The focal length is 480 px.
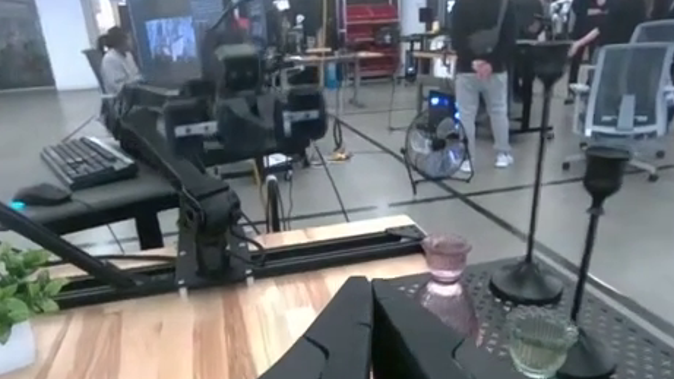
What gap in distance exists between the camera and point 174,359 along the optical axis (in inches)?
23.15

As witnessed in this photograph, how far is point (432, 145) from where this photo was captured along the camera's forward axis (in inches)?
147.55

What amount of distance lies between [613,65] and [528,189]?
1.06 metres

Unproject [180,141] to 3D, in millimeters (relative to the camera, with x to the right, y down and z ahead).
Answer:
(-174, -53, 529)

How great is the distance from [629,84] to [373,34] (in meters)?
2.47

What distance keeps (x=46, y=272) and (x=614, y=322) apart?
638mm

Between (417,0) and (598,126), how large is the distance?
232.2cm

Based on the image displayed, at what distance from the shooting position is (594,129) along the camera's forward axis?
12.195 ft

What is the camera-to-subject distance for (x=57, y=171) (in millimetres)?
1079

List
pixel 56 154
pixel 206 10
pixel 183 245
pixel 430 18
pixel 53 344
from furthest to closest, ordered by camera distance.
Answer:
pixel 430 18 > pixel 56 154 > pixel 206 10 > pixel 183 245 > pixel 53 344

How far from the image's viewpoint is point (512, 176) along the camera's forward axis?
3882 millimetres

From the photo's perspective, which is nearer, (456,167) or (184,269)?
(184,269)

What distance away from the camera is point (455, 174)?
12.639 feet

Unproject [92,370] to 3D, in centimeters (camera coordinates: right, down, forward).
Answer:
(-30.4, 22.5, 57.0)

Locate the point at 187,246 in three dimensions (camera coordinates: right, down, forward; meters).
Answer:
(-0.265, 0.101, 0.834)

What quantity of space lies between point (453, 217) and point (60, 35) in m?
3.99

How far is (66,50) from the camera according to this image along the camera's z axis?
4.55m

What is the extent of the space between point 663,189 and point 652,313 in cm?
180.1

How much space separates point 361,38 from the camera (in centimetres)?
506.1

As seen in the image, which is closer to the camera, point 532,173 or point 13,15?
point 532,173

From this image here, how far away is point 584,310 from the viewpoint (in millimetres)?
430

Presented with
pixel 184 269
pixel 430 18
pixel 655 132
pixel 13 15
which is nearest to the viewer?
pixel 184 269

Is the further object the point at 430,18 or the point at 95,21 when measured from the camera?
the point at 430,18
